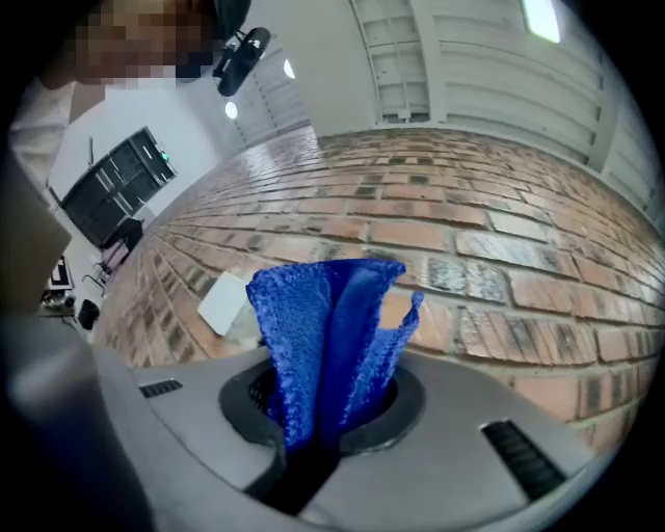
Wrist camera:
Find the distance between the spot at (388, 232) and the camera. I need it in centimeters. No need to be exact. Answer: 22
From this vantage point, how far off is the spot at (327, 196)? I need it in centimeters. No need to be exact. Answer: 33
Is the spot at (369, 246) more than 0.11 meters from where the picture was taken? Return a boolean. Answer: True
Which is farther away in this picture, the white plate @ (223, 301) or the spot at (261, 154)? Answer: spot at (261, 154)
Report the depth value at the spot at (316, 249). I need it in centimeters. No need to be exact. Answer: 24
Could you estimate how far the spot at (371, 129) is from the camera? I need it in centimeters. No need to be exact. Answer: 74
